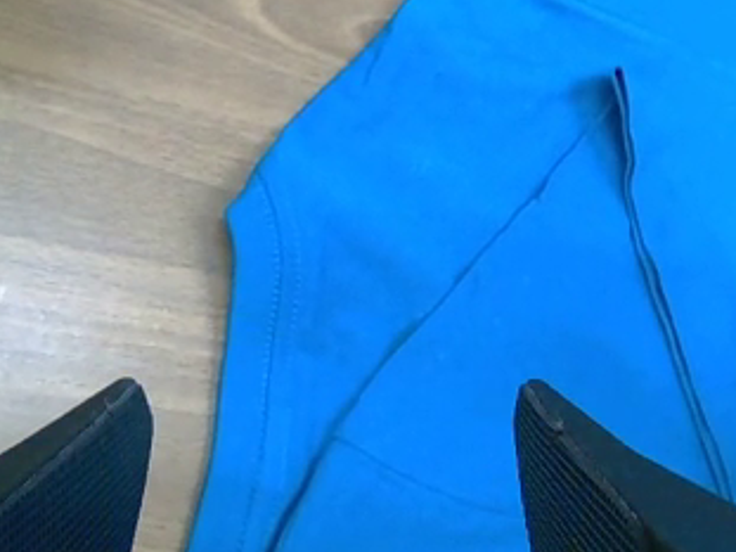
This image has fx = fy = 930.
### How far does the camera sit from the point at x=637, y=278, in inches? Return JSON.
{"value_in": 12.9}

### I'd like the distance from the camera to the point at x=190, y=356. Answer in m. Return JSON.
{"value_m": 0.275}

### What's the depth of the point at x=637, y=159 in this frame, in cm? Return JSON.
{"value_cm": 33.5}

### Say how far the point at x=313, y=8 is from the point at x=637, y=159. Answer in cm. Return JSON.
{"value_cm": 12.7}

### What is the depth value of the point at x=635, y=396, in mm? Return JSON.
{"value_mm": 319}

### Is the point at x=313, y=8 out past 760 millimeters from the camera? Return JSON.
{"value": false}

